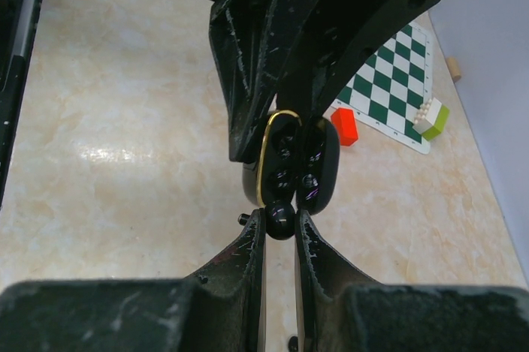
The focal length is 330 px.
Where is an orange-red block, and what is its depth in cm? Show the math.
Location: (342, 118)
Opposite edges: (340, 108), (348, 146)
Apparent size = sqrt((348 - 340)^2 + (146 - 108)^2) = 39 px
Real size ≈ 5.6 cm
Depth = focal length * real size / apparent size = 330 * 5.6 / 39 = 47.4 cm
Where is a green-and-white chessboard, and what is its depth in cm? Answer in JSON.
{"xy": [386, 91], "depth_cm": 57.5}
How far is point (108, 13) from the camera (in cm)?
41.0
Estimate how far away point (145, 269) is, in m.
0.319
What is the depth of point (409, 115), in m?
0.575
